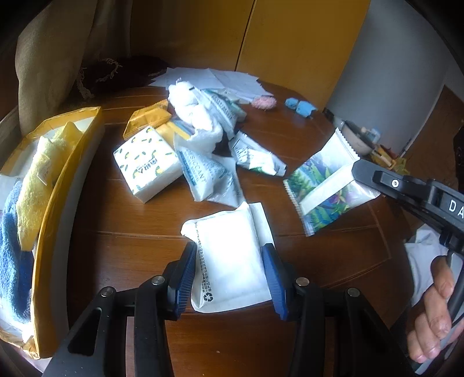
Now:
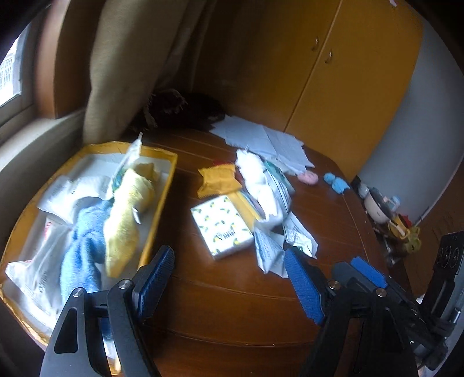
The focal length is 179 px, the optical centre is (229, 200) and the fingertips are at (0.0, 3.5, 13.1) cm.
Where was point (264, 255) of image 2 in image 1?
[194, 177]
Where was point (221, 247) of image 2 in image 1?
[142, 181]
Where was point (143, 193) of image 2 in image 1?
[50, 154]
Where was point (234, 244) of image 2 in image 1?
[157, 174]
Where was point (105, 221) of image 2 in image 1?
[19, 192]
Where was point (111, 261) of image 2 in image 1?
[21, 231]
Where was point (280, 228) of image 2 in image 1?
[226, 149]
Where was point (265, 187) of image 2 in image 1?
[198, 107]
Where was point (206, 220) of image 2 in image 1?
[126, 158]
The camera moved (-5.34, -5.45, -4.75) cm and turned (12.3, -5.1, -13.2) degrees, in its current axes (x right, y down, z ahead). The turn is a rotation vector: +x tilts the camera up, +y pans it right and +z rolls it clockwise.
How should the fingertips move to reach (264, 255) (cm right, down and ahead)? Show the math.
Match in image 1: (194, 177)
Lens distortion: small
Corrected for the turn = (194, 177) rotated by (-12.3, 5.1, 13.2) degrees = (212, 210)
Parallax in x = 212 - 264 = -52 px
Pixels from centre = 212 - 229 = -17 px
Depth = (focal length * move right - pixels from centre * move ahead) / parallax = (179 * (-5.34) - (-17) * (-4.75)) / (-52) = (-955.86 - 80.75) / (-52) = -1036.61 / (-52) = 19.9 cm
Right of the camera: about 4.1 cm
Down from the camera: about 6.5 cm
From the fingertips = (right, down, depth) - fingertips = (4.1, 6.5, 19.9) - (0.0, 3.5, 13.1) = (4.1, 3.0, 6.8) cm
Between the fingers? no
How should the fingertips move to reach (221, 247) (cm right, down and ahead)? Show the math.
Match in image 1: (142, 181)
Lens distortion: too large to triangulate
Estimated depth: about 20.1 cm
Right of the camera = (x - centre x) * depth / focal length = (221 - 229) * 20.1 / 179 = -0.9 cm
Down from the camera = (y - centre y) * depth / focal length = (247 - 200) * 20.1 / 179 = 5.3 cm
From the fingertips = (right, down, depth) - fingertips = (-0.9, 5.3, 20.1) - (0.0, 3.5, 13.1) = (-0.9, 1.8, 7.0) cm
Between the fingers? no
